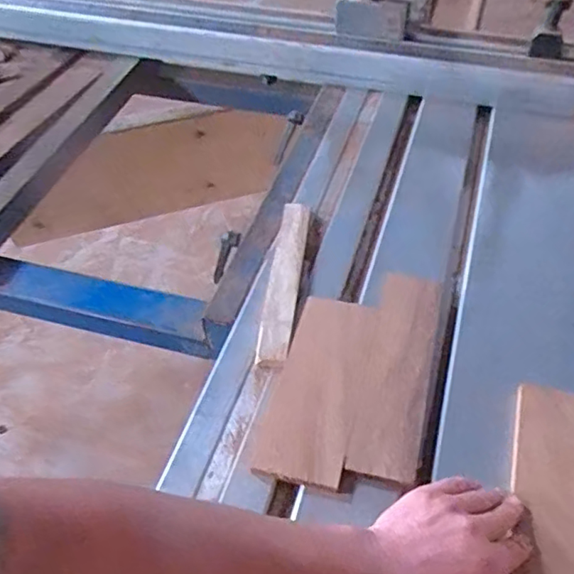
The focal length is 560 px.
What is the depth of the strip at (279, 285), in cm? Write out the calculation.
Edge pixels: (297, 203), (269, 368)
Real span ≈ 19.0 cm
Apparent span = √((297 − 269)² + (368 − 203)²) = 167 px
Depth = focal length × real span ÷ apparent span = 560 × 19.0 ÷ 167 = 63.7 cm
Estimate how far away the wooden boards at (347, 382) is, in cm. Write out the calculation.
Edge pixels: (401, 274), (401, 488)
Real span ≈ 21.7 cm
Apparent span = 488 − 274 = 214 px
Depth = focal length × real span ÷ apparent span = 560 × 21.7 ÷ 214 = 56.8 cm
